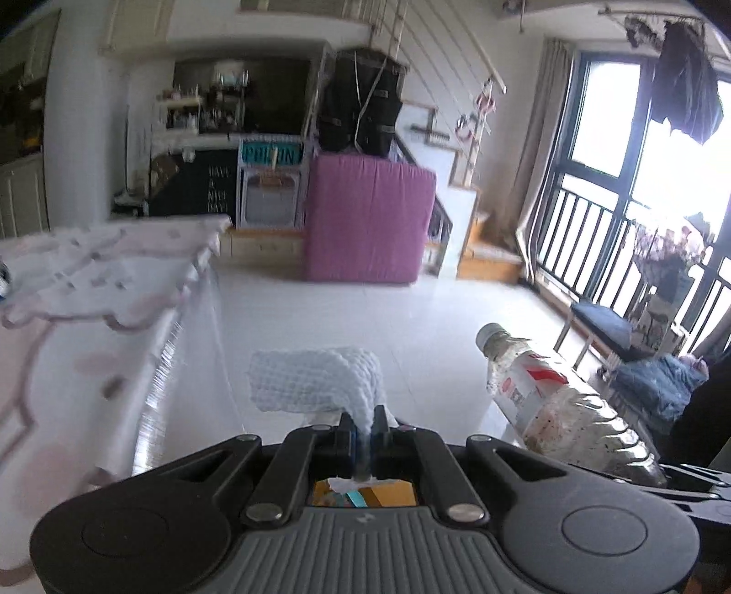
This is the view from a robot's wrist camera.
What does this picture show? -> A black gripper with a thin white sheet at its jaws is in a bright room with a patterned tablecloth on the left, a clear plastic bottle on the right and tall windows behind.
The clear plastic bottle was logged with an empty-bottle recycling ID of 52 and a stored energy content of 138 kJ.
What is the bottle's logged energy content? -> 138 kJ
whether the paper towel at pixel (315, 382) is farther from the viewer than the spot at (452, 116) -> no
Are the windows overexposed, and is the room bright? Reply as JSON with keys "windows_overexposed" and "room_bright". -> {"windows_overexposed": true, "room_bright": true}
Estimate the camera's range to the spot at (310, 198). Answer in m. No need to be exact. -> approx. 1.8 meters
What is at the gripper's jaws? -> A thin, white tissue-like sheet
